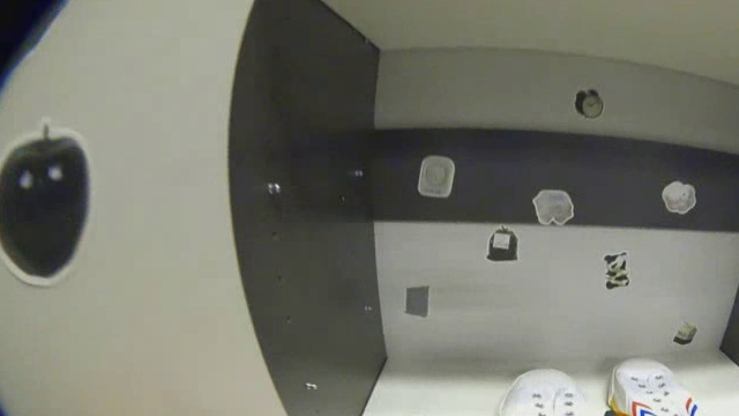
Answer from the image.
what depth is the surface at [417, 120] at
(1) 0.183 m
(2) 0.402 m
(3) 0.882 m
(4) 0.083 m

2

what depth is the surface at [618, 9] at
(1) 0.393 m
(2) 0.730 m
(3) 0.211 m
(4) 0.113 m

3

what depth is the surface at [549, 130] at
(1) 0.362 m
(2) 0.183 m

1

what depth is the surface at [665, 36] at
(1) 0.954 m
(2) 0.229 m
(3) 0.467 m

2

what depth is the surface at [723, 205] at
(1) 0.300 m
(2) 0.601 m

1

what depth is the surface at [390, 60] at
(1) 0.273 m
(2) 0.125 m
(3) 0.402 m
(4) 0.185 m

3

